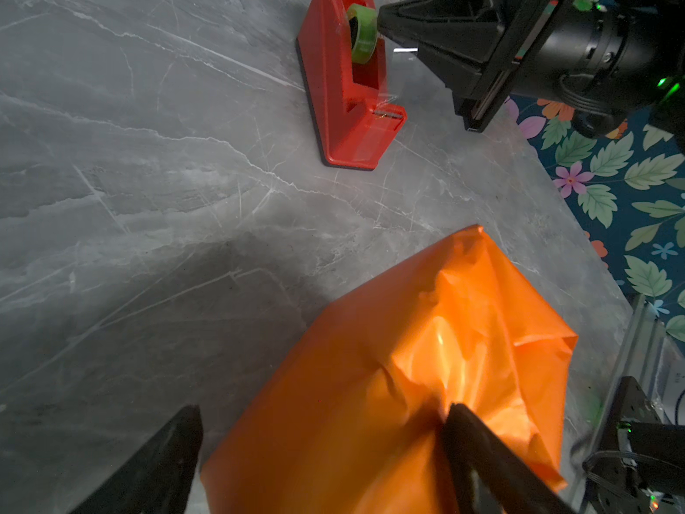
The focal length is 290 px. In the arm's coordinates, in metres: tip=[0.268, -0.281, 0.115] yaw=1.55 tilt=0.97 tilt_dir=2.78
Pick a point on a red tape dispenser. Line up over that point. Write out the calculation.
Red tape dispenser: at (340, 48)
Going straight down, the gripper lands at: (256, 407)
Error right in the picture ≈ 0.031 m
Error up in the picture ≈ 0.250 m
Picture right, in the arm's axes = (cos(yaw), sin(yaw)) = (cos(1.55), sin(1.55)) = (0.021, 1.000)
Picture up, in the arm's axes = (-sin(yaw), cos(yaw)) = (-1.000, 0.021)
Move = error right × picture right + error up × picture up = 0.031 × (0.021, 1.000) + 0.250 × (-1.000, 0.021) = (-0.249, 0.036) m
Target = tip + move = (0.268, -0.281) + (-0.249, 0.036) = (0.019, -0.245) m
Distance to move = √((-0.249)² + 0.036²) = 0.252 m
Already lined up (within 0.02 m)? 0.252 ≥ 0.02, so no
